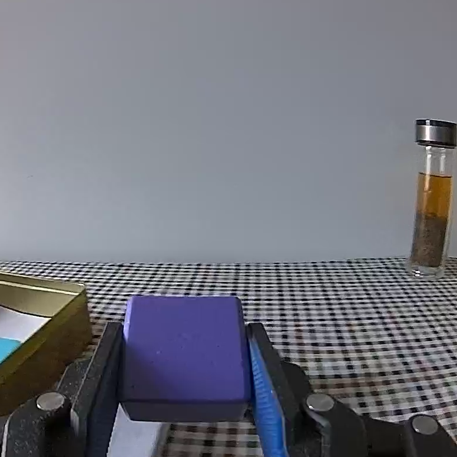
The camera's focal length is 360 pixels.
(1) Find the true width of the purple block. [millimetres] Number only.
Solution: 37
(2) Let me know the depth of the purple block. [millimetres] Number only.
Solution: 103
